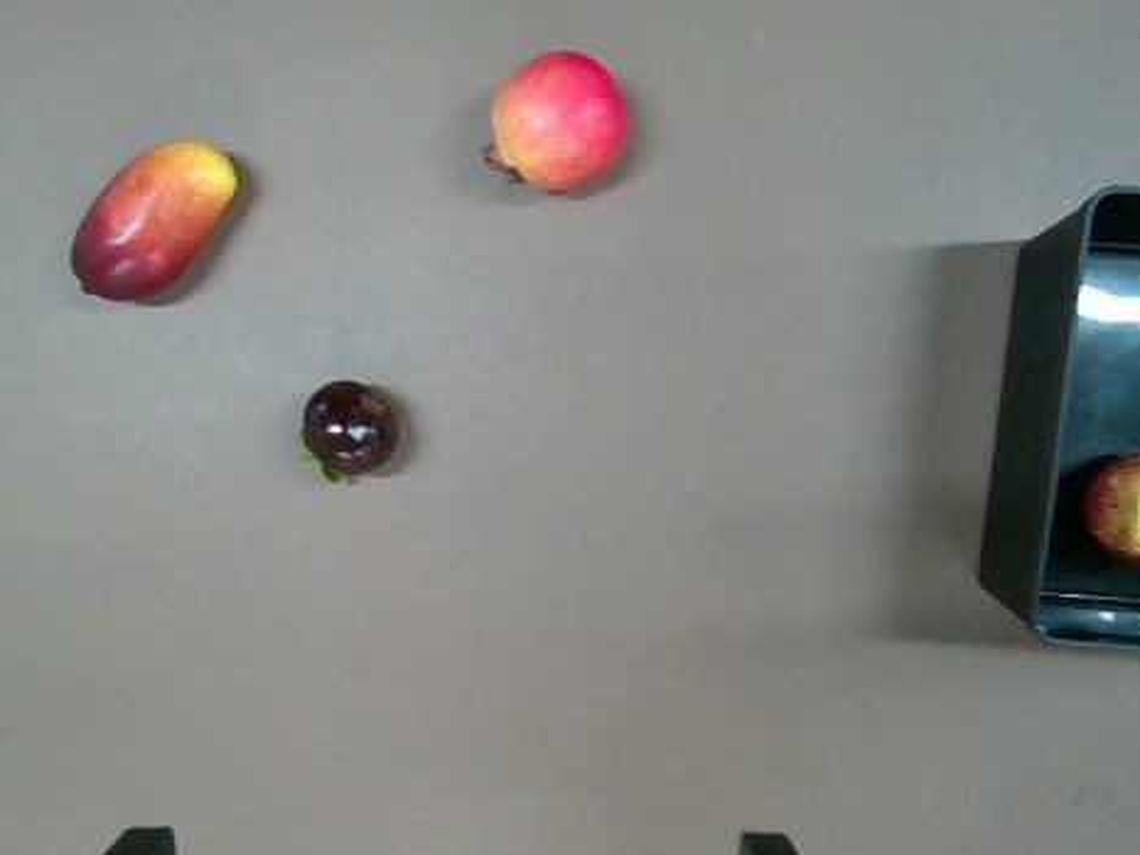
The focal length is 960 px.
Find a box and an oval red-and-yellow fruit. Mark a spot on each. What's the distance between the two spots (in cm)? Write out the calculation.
Box: at (1133, 357), depth ≈ 58.9 cm
Oval red-and-yellow fruit: at (146, 227), depth ≈ 58.2 cm
Offset in the image plane ≈ 61.7 cm
Depth offset = 58.9 − 58.2 = 0.7 cm
Straight-line distance = √(offset in the image plane² + depth offset²) = √(61.7² + 0.7²) = 61.7 cm
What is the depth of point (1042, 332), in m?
0.54
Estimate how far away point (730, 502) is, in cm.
62.2
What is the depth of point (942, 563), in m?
0.61
